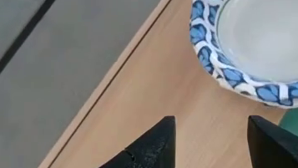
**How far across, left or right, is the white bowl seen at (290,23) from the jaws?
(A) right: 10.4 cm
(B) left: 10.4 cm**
A

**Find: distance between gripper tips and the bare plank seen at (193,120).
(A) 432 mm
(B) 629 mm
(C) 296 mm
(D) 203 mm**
D

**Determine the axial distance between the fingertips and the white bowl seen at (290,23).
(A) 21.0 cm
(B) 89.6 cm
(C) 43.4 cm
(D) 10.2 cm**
A

